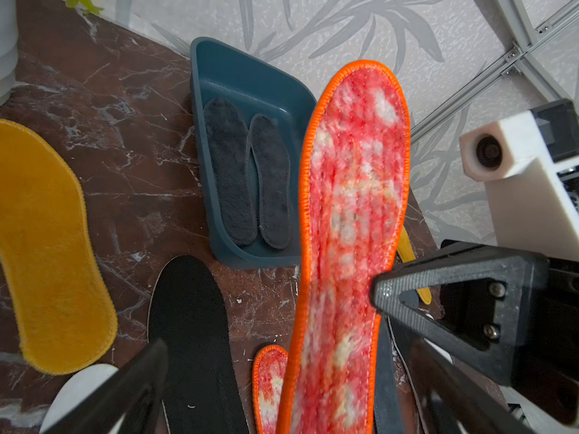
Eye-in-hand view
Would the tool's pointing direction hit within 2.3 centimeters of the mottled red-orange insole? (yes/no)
no
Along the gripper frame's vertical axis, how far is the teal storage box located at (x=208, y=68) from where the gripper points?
up: 11.0 centimeters
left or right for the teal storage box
left
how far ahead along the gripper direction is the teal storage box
roughly 40.2 centimeters
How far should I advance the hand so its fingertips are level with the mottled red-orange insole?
roughly 5.7 centimeters
